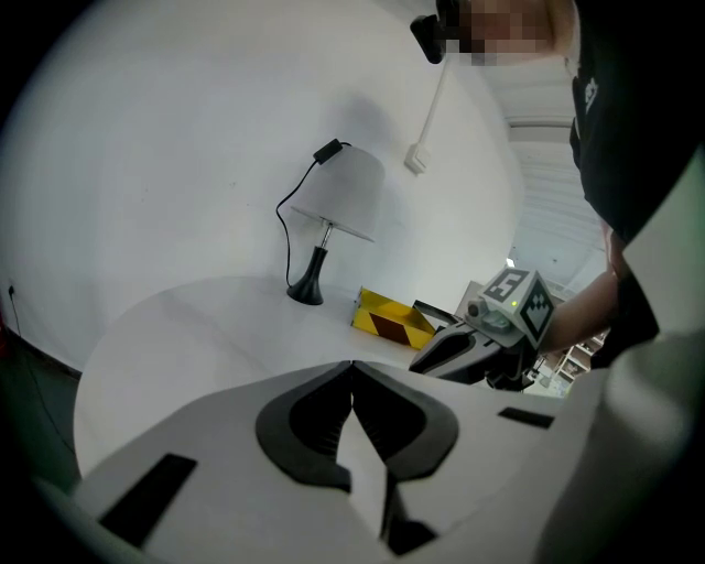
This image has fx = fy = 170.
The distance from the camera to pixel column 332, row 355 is 253mm.
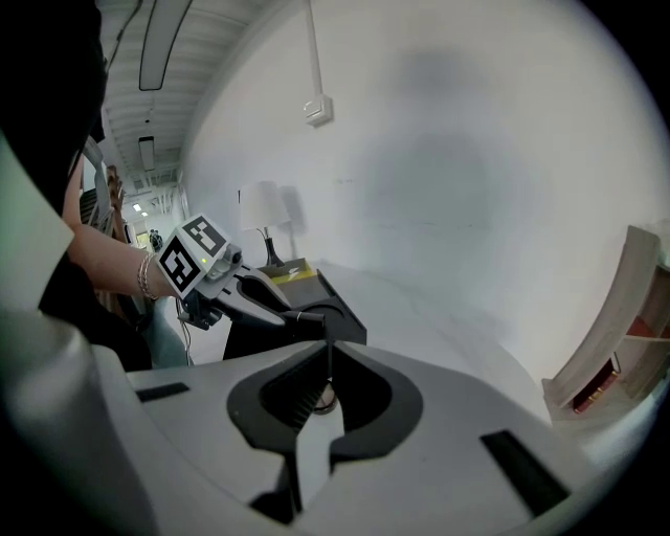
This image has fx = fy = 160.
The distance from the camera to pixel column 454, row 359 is 205mm.
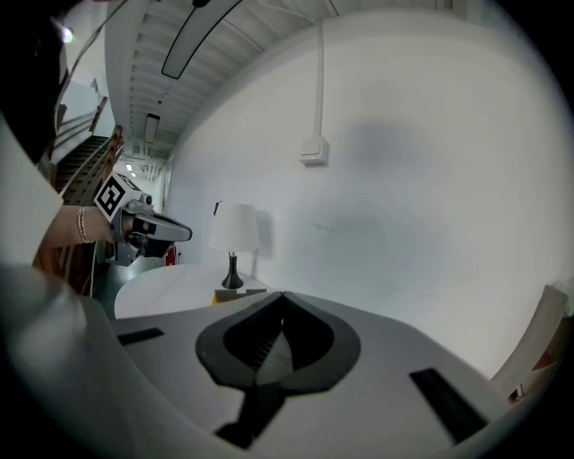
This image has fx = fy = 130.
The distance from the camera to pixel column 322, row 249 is 454mm.
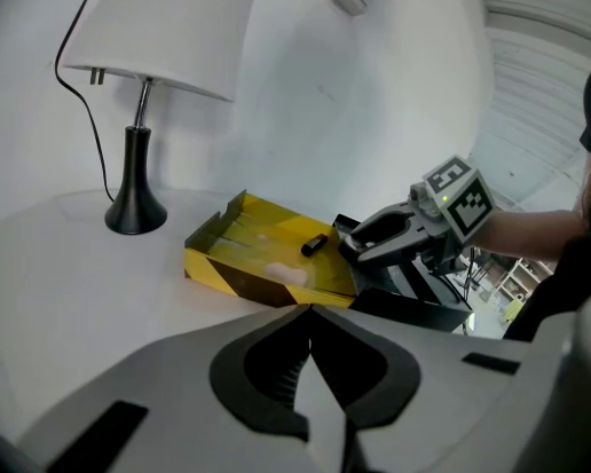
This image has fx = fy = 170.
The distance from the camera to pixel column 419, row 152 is 699mm.
